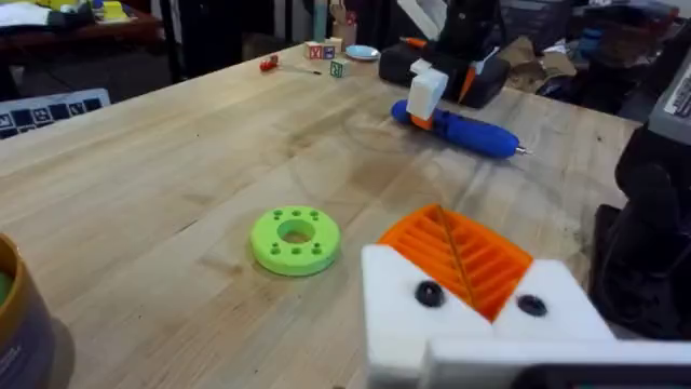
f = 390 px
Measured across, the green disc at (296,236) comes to 3 inches.
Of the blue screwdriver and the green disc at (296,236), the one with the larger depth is the blue screwdriver.
